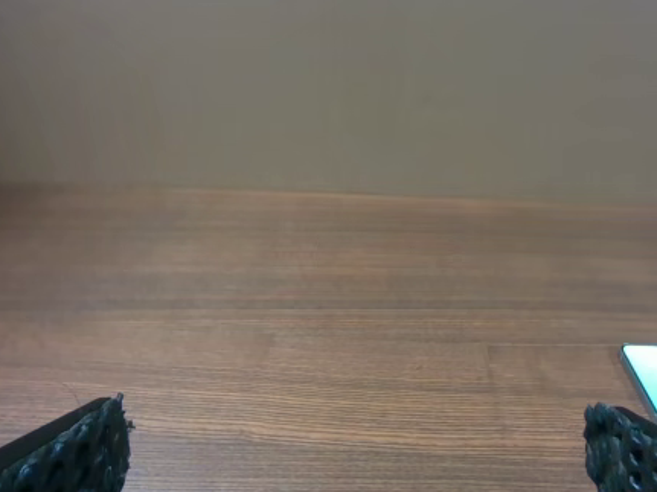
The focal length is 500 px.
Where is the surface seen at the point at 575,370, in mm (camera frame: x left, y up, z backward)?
(-182, -92, -348)

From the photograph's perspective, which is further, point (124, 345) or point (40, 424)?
point (124, 345)

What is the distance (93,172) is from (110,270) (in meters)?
0.248

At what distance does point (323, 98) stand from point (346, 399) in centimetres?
38.3

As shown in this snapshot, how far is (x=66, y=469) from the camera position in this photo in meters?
0.080

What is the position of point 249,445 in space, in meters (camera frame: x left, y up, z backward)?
(0.048, -0.122, -0.304)

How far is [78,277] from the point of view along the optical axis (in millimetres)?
483

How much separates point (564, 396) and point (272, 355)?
0.212 metres

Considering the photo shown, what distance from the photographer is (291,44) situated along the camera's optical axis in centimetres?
56.9

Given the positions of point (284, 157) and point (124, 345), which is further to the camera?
point (284, 157)

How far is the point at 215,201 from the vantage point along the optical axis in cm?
63.3

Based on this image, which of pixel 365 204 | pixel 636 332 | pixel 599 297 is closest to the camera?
pixel 636 332

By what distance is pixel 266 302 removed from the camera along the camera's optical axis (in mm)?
439

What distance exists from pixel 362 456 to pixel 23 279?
37.5cm

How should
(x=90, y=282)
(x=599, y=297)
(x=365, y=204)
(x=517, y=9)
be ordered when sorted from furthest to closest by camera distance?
1. (x=365, y=204)
2. (x=517, y=9)
3. (x=90, y=282)
4. (x=599, y=297)

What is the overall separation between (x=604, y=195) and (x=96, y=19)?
646mm

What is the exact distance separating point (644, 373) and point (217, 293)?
350 millimetres

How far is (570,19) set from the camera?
0.512m

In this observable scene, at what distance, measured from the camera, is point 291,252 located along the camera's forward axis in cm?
51.5

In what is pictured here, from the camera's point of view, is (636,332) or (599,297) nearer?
(636,332)

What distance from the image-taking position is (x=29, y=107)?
0.652 meters

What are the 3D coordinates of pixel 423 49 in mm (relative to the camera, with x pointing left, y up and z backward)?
(-107, 221, -551)

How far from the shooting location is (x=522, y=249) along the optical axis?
507mm
